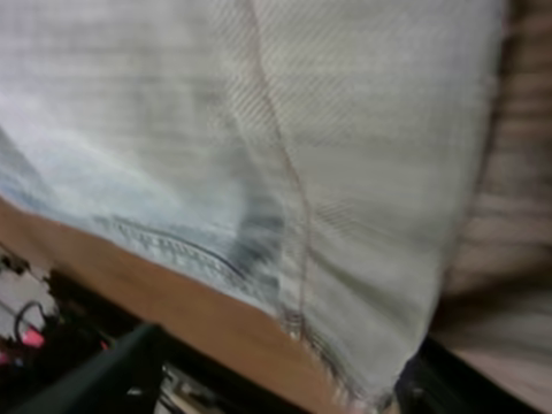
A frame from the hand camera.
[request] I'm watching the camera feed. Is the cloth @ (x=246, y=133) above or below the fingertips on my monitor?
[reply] above
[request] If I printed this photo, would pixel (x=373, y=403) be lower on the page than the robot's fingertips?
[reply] yes
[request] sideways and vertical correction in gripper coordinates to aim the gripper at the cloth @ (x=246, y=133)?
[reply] left: 0.3 inches, then up: 2.0 inches
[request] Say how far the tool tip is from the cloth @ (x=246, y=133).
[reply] 2.1 inches
